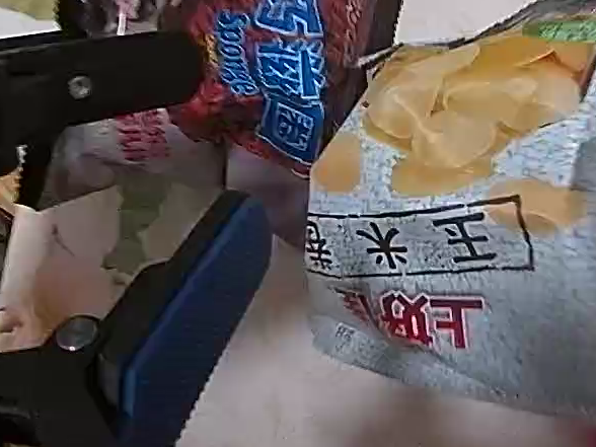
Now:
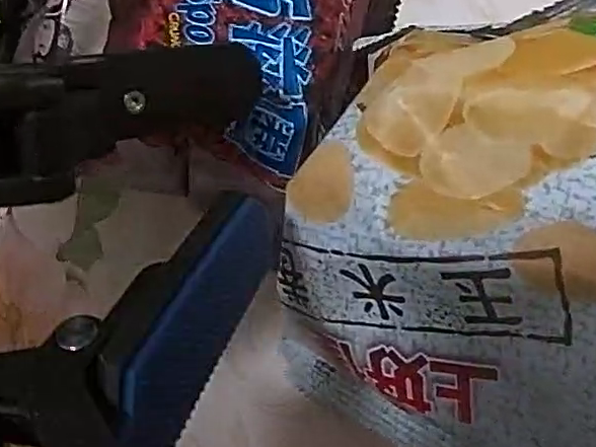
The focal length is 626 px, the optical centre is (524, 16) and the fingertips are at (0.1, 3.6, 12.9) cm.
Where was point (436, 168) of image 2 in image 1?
[425, 146]
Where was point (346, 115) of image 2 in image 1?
[354, 111]
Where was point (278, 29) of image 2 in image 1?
[296, 45]
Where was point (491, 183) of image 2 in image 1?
[467, 154]
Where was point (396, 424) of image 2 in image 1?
[405, 359]
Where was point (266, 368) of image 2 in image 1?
[294, 336]
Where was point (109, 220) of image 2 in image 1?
[154, 225]
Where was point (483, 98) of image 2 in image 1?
[458, 90]
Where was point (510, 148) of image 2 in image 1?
[480, 125]
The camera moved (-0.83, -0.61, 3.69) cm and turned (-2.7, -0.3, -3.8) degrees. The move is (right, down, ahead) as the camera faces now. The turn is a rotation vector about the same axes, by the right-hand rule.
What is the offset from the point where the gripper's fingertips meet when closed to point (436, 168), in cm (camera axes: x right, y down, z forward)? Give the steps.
Match in image 1: (425, 146)
Lens distortion: small
Without the rotation = (425, 146) rotated by (2.7, 0.3, 3.8) degrees = (422, 109)
Parallax in y = 109 - 168 = -59 px
Pixels from centre = 109 - 16 = 93 px
Depth = (focal length × move down - pixels from centre × move ahead) / parallax = (626 × (-0.61) - 93 × 3.69) / (-59) = (-381.86 - 343.17) / (-59) = -725.03 / (-59) = 12.3 cm
Right of the camera = (x - centre x) × depth / focal length = (436 - 524) × 12.3 / 626 = -1.7 cm
Down from the camera = (y - centre y) × depth / focal length = (168 - 16) × 12.3 / 626 = 3.0 cm
From the fingertips = (right, down, depth) - fingertips = (-1.7, 3.0, 12.3) - (0.1, 3.6, 12.9) = (-1.8, -0.6, -0.6) cm
Would closing now pinch that exact spot? yes
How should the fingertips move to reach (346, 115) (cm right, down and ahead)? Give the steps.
Match in image 1: (354, 111)
Lens distortion: small
Without the rotation = (354, 111) rotated by (2.7, 0.3, 3.8) degrees = (354, 70)
Parallax in y = 70 - 115 = -45 px
Pixels from centre = 70 - 16 = 54 px
Depth = (focal length × move down - pixels from centre × move ahead) / parallax = (626 × (-0.61) - 54 × 3.69) / (-45) = (-381.86 - 199.26) / (-45) = -581.12 / (-45) = 12.9 cm
Right of the camera = (x - centre x) × depth / focal length = (346 - 524) × 12.9 / 626 = -3.7 cm
Down from the camera = (y - centre y) × depth / focal length = (115 - 16) × 12.9 / 626 = 2.0 cm
From the fingertips = (right, down, depth) - fingertips = (-3.7, 2.0, 12.9) - (0.1, 3.6, 12.9) = (-3.8, -1.6, 0.0) cm
Would closing now pinch that exact spot? maybe
